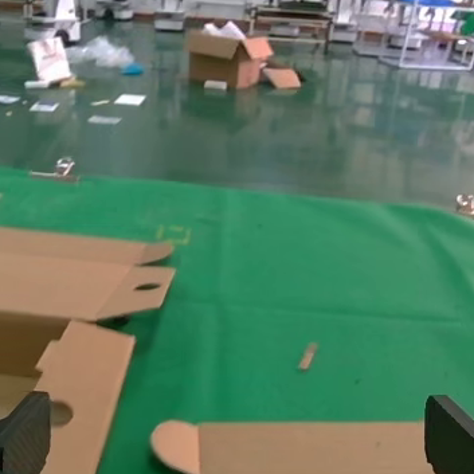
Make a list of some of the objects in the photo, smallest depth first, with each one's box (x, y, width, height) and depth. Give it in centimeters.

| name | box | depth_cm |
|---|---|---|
| small cardboard scrap | [28, 38, 45, 45] | 379.3 |
| open cardboard box | [187, 31, 86, 58] | 403.5 |
| flattened cardboard piece | [263, 67, 39, 23] | 438.4 |
| clear plastic bag | [67, 36, 67, 32] | 485.2 |

